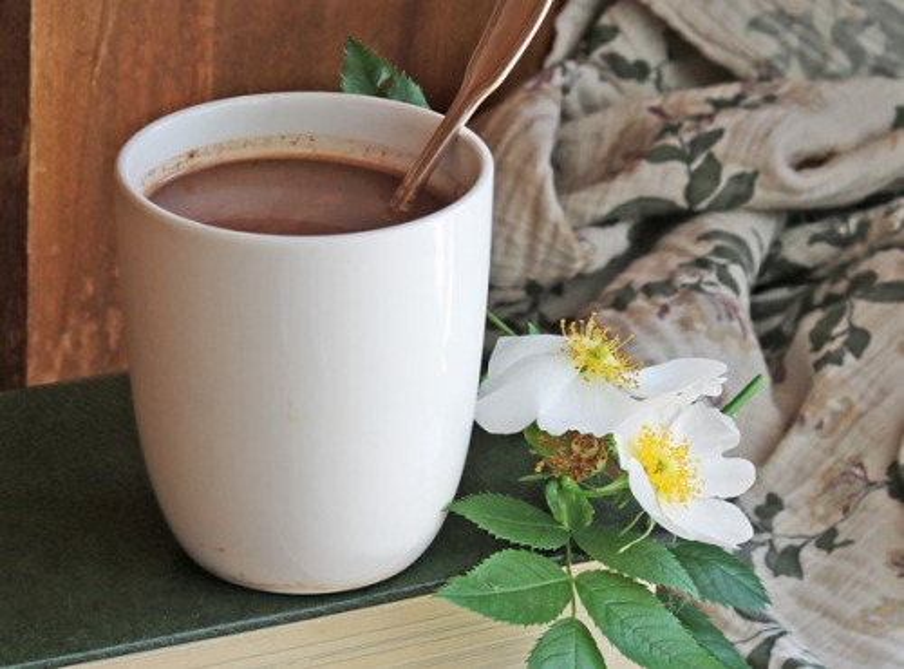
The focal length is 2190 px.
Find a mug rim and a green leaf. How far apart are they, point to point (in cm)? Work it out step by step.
Mug rim: pixel (291, 98), depth: about 47.6 cm
Green leaf: pixel (512, 588), depth: about 46.0 cm
Offset in the image plane: about 11.5 cm
Depth offset = 47.6 - 46.0 = 1.6 cm
Distance = sqrt(offset in the image plane^2 + depth offset^2) = sqrt(11.5^2 + 1.6^2) = 11.6 cm
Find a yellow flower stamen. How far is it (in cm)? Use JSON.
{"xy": [599, 353], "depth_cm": 48.6}
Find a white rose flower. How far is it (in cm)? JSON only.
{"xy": [581, 382], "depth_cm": 48.6}
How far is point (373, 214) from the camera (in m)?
0.459
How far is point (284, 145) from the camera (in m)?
0.477
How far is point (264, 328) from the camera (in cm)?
42.8
